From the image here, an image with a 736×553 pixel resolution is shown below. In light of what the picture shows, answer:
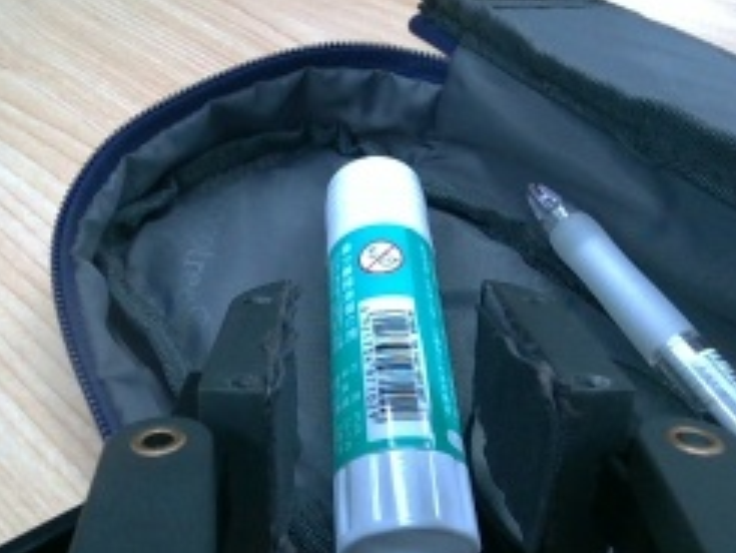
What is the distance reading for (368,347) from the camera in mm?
108

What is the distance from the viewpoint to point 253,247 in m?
0.164

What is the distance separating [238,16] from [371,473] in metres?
0.233

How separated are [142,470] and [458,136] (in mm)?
143

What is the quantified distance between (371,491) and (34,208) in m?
0.163

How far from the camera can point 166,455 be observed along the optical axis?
2.57 inches

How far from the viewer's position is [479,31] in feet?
0.568

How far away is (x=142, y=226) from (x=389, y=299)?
0.075 metres

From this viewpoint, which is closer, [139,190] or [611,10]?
[139,190]

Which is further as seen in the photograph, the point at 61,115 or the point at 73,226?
the point at 61,115

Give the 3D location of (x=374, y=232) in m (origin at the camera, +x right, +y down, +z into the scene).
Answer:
(0.001, -0.009, 0.138)

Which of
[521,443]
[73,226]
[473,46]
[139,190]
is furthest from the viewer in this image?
[473,46]

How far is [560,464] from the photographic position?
7.4 centimetres

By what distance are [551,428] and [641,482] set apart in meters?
0.011

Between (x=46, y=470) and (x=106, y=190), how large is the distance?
0.217 ft

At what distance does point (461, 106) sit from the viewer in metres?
0.180

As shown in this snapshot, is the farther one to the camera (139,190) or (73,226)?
(139,190)

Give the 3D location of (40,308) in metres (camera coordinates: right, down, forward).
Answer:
(-0.091, 0.009, 0.176)

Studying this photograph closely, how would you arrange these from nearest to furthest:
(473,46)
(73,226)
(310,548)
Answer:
(310,548)
(73,226)
(473,46)

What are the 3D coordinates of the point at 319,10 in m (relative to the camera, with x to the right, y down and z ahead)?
(-0.020, -0.109, 0.273)

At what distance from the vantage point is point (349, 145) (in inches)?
7.65

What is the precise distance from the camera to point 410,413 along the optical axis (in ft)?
0.313

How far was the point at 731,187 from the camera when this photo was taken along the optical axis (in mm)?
140
